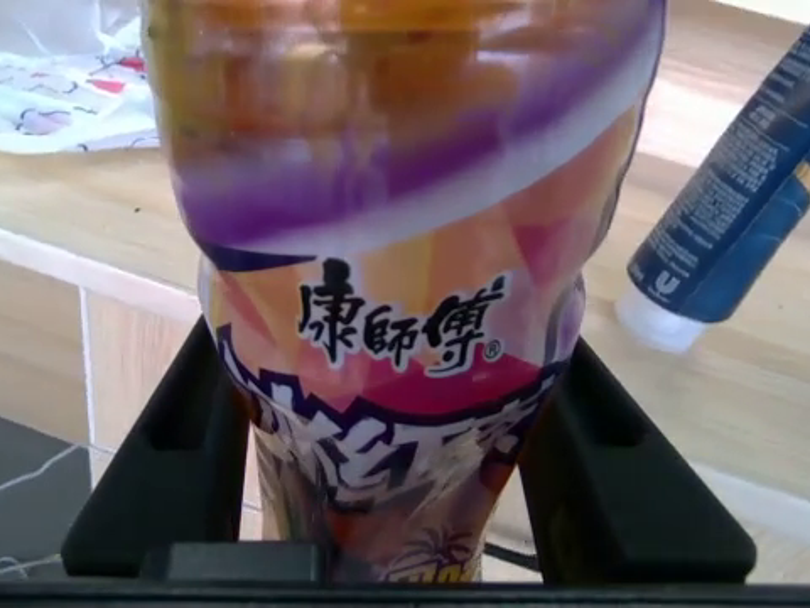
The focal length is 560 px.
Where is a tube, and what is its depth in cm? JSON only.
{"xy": [760, 169], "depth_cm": 25.7}
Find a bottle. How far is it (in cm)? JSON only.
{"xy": [387, 254], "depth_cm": 6.4}
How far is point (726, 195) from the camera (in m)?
0.272
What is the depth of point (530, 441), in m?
0.098
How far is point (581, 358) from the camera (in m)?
0.097
